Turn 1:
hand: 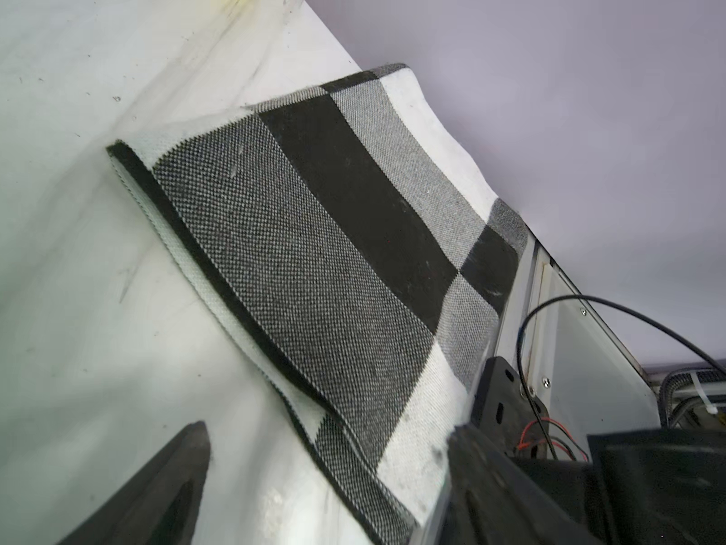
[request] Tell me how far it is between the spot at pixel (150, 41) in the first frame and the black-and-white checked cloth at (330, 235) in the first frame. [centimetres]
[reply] 17
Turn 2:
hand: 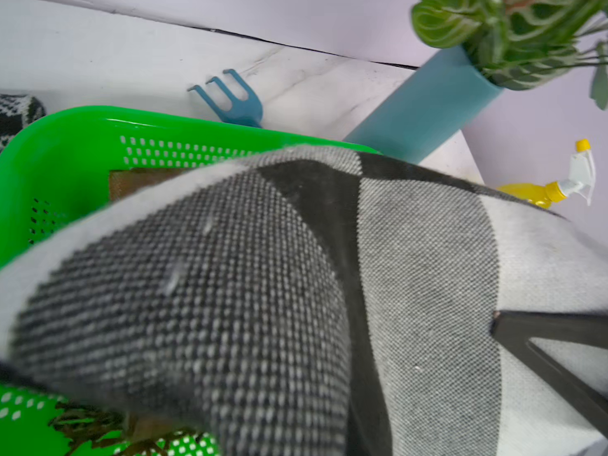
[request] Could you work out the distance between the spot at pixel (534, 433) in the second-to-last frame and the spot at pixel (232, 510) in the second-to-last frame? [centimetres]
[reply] 23
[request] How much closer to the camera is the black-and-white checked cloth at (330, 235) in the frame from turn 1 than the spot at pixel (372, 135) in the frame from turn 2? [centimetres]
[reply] 17
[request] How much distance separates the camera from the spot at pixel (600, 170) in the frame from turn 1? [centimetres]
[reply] 35
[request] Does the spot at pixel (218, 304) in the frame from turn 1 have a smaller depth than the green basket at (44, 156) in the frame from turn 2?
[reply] Yep.
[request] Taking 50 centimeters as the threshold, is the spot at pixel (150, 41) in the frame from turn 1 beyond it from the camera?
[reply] Nope.
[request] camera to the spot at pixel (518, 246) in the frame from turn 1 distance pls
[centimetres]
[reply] 33
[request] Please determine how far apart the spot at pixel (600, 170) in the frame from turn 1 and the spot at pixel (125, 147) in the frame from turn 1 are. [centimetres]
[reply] 42
